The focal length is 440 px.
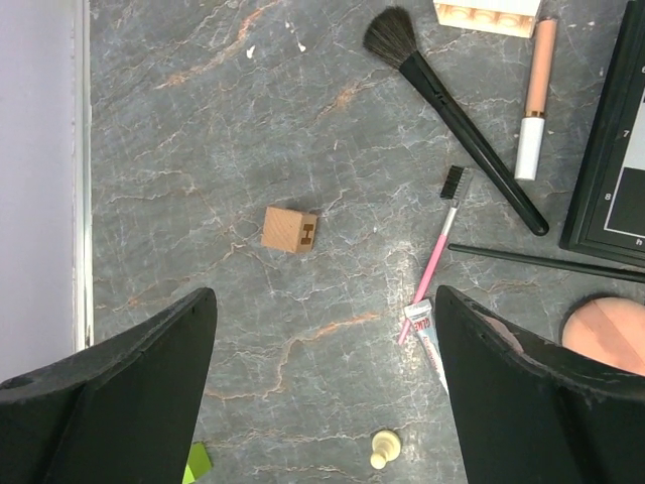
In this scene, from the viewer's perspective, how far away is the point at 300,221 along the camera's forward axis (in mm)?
316

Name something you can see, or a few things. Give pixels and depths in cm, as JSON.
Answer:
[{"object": "tabletop", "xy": [198, 121], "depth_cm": 38.6}, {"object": "black makeup brush", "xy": [460, 116], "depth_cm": 29.2}]

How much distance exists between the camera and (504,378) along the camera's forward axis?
0.09 meters

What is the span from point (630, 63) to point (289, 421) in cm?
33.5

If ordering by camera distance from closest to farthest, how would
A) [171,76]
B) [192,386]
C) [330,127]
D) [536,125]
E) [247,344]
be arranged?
[192,386], [536,125], [330,127], [247,344], [171,76]

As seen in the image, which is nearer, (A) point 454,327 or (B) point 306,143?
(A) point 454,327

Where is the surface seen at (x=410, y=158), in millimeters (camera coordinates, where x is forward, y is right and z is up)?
(316, 64, 60)

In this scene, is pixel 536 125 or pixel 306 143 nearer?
pixel 536 125

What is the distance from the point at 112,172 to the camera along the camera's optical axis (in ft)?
1.39

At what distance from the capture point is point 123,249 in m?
0.42

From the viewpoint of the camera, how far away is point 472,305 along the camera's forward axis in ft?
0.39

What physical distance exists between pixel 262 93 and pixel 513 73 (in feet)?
0.63

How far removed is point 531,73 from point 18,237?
1.616ft

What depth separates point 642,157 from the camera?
0.762 feet

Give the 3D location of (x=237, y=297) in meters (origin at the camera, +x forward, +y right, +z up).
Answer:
(0.370, -0.072, -0.047)

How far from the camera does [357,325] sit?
1.087ft

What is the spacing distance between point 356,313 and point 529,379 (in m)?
0.26

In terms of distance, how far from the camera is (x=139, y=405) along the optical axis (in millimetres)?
88
